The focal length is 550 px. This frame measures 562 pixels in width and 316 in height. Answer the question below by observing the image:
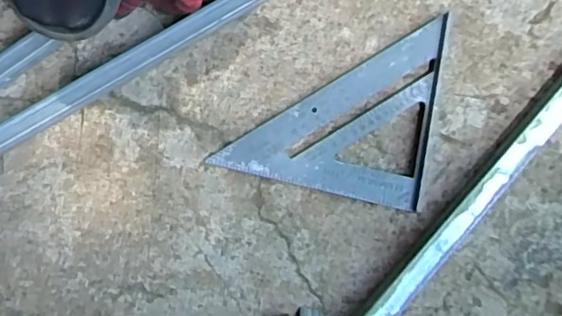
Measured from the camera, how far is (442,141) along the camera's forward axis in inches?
19.85

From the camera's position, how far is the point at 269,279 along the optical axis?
46.5 centimetres

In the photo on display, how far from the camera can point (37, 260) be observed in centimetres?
43.6

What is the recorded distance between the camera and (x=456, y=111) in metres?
0.512

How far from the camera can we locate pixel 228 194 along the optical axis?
0.470 meters

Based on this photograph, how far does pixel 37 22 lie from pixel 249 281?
277 mm

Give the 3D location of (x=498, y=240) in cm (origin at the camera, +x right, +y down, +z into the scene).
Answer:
(17.7, 6.7, 50.1)

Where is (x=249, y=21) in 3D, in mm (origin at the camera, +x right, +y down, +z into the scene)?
(-30, -124, 492)

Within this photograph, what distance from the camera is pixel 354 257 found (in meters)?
0.479

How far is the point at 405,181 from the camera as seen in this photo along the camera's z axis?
486 mm

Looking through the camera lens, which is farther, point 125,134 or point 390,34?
point 390,34

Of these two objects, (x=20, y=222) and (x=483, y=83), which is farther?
(x=483, y=83)

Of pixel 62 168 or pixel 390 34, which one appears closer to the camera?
pixel 62 168

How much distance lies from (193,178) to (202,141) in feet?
0.108

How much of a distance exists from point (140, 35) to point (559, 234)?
39.6 centimetres

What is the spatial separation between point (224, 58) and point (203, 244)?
165mm

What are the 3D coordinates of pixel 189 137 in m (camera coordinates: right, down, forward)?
(-0.080, -0.018, 0.471)

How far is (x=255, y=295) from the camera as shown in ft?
1.511

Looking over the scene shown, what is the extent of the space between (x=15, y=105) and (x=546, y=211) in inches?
18.29

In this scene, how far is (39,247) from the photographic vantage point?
0.438m

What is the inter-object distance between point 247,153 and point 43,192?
17.9 centimetres
